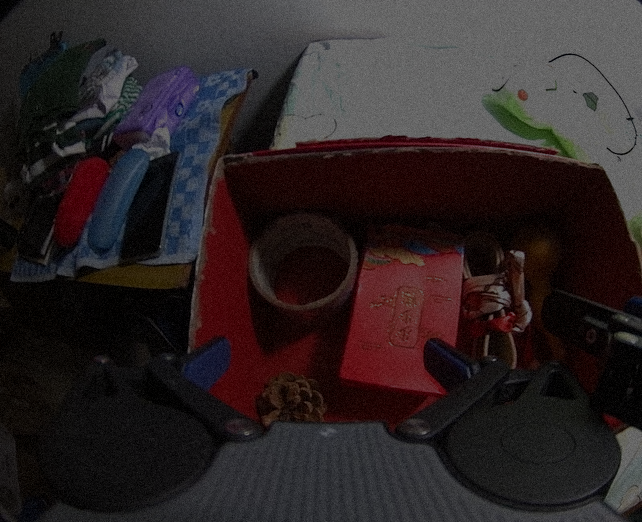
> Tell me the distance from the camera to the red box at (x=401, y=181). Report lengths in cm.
About 19.5 centimeters from the camera.
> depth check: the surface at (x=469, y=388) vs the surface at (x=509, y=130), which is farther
It's the surface at (x=509, y=130).
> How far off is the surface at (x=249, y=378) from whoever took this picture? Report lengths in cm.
I'd estimate 20.7 centimeters.
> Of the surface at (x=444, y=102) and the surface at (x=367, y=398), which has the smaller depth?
Closer: the surface at (x=367, y=398)
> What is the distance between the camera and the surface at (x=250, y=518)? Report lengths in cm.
The camera is 3.3 centimeters from the surface at (x=250, y=518).
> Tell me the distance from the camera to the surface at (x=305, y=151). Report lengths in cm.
17.2 centimeters, roughly.
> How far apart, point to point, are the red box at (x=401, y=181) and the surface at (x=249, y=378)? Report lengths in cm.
Around 17.9 centimeters, point to point.
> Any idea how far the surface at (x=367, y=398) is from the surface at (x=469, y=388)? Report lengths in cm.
Looks like 17.1 centimeters.
